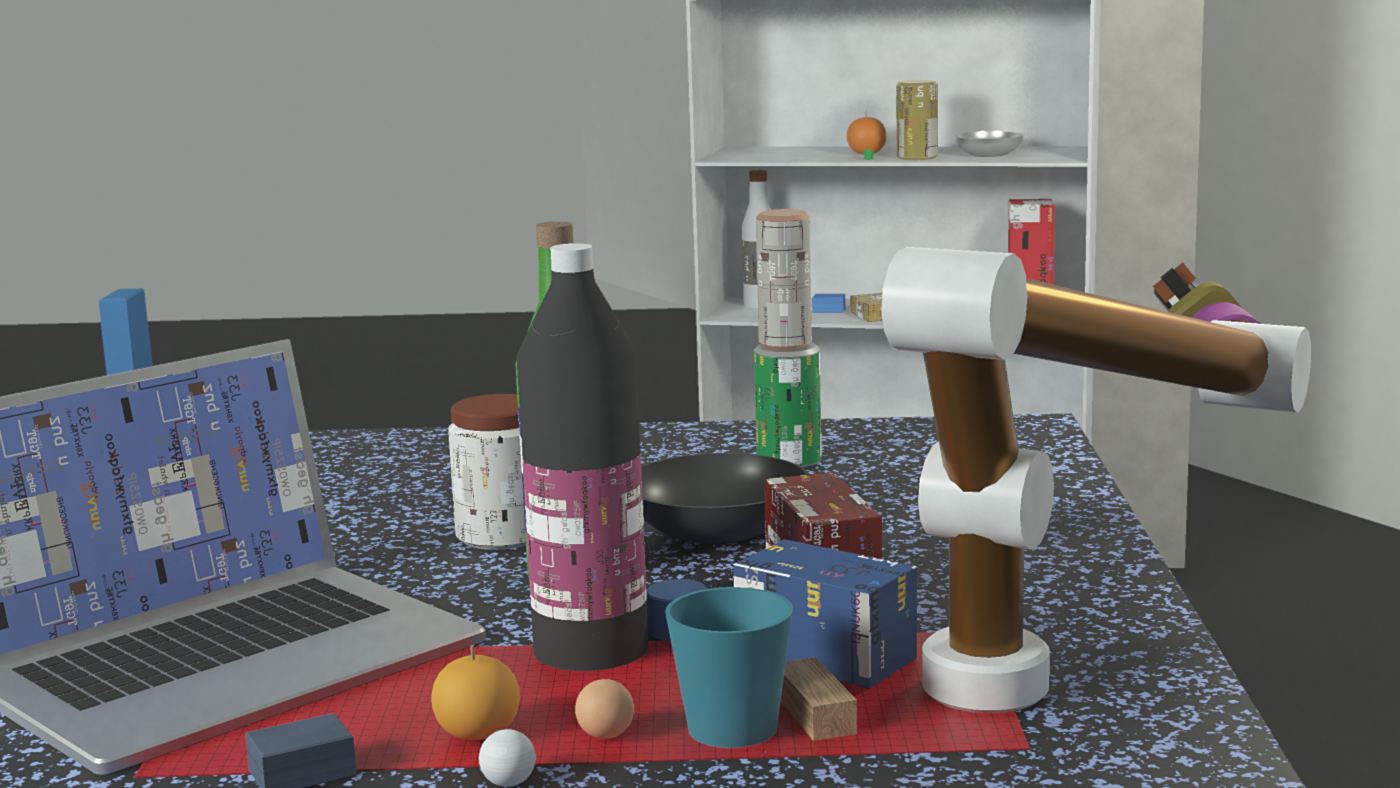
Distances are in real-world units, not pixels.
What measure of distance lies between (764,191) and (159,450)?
5.890 feet

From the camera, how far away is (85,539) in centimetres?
145.5

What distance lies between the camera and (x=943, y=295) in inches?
46.46

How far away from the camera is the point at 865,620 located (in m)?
1.329

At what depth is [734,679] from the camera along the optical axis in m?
1.232

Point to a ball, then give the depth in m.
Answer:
[604, 709], 1.252 m

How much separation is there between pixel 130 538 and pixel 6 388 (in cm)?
389.7

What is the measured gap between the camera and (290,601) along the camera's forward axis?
1519 mm

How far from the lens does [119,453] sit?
4.848 feet

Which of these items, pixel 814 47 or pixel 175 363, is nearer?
pixel 175 363

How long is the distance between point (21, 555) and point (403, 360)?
387.4 cm

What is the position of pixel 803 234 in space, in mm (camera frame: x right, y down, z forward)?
(101, -156, 1830)

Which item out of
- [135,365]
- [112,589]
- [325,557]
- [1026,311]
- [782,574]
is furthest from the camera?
[135,365]

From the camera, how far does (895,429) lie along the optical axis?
2013mm

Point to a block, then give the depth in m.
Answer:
[301,753], 1.208 m

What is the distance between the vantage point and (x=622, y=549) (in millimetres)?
1377

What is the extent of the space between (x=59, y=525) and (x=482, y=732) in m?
0.413

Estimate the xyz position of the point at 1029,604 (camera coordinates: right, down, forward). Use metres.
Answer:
(0.263, 0.168, 1.496)
